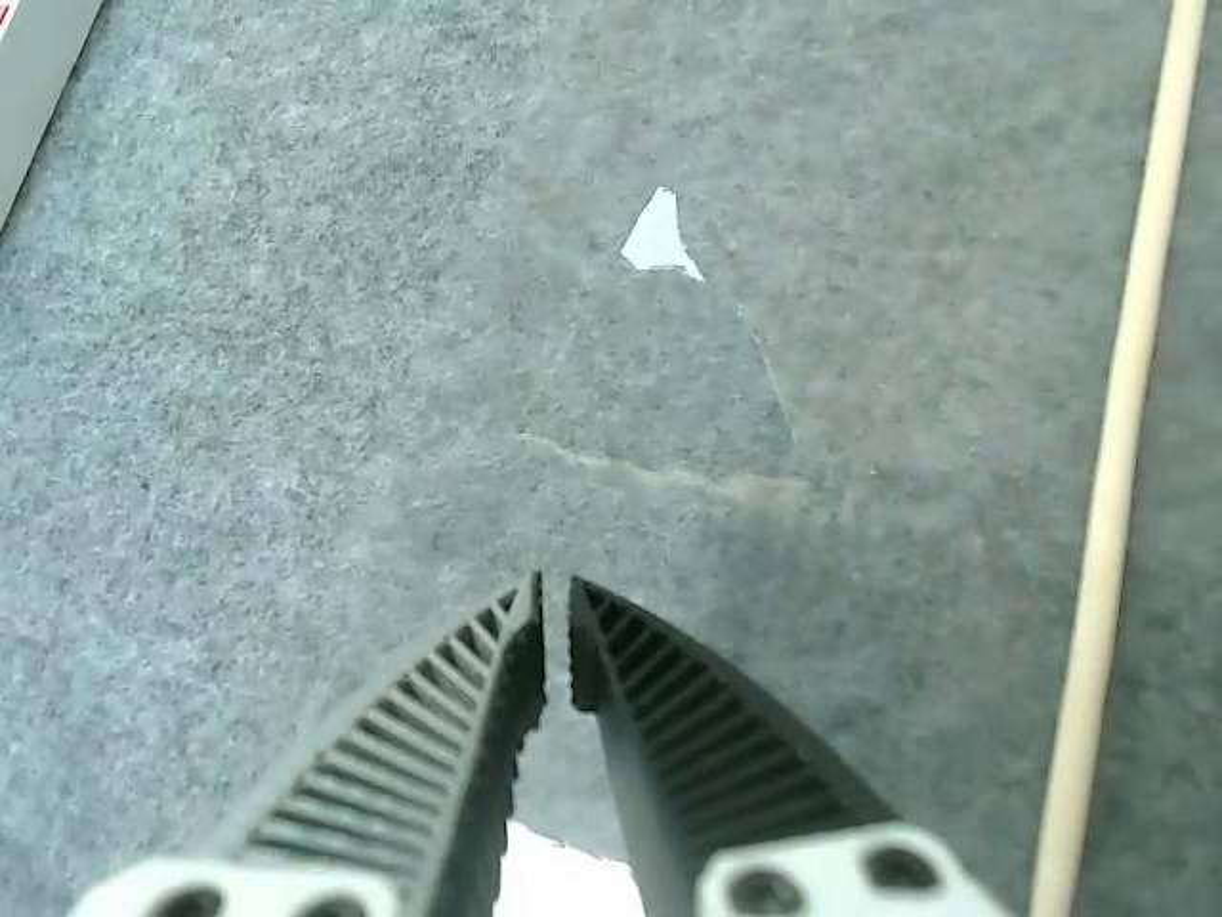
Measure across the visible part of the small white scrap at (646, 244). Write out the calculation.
Physical size ~ 1.3 cm
Opposite edges: (621, 253), (679, 234)
Size in pixels = sqrt((679 - 621)**2 + (253 - 234)**2) = 61 px
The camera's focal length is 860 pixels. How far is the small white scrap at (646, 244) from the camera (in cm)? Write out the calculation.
Distance from the camera = focal length * physical size / size in pixels = 860 * 1.3 / 61 = 18.3 cm
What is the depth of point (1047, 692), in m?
0.148
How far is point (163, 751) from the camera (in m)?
0.189
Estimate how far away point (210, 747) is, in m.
0.186
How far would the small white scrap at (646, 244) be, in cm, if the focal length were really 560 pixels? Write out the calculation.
Distance from the camera = focal length * physical size / size in pixels = 560 * 1.3 / 61 = 11.9 cm
